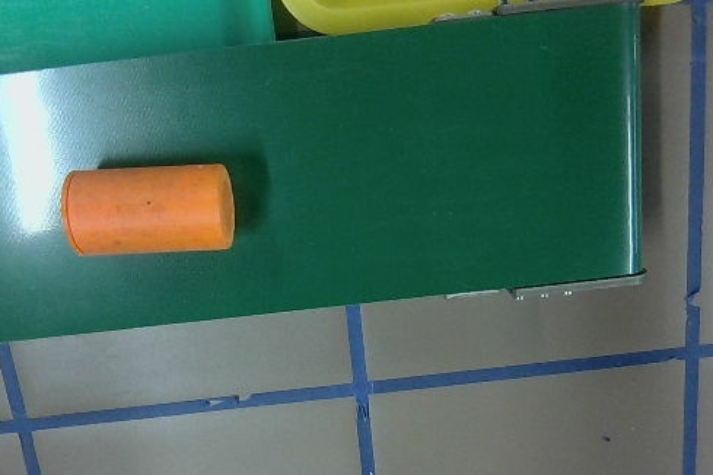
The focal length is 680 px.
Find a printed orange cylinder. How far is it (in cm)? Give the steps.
Position in the image: (174, 207)
Endpoints: (61, 213), (233, 206)
Apparent size = √((233 - 61)² + (213 - 206)²) = 172 px
Actual size ≈ 8.8 cm
Depth = focal length × actual size / apparent size = 680 × 8.8 / 172 = 34.8 cm
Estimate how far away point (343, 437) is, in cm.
49.6
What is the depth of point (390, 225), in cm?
38.5
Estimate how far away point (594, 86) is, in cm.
37.0
